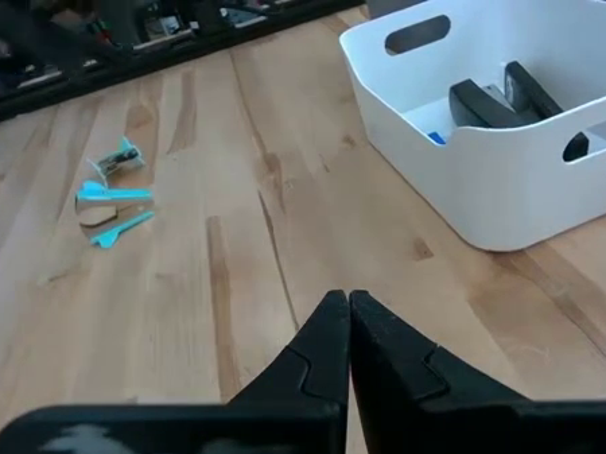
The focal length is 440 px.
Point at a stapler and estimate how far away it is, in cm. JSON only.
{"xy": [123, 160], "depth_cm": 41.9}
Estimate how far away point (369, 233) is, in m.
0.279
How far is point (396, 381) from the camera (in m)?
0.068
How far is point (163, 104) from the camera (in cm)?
53.0
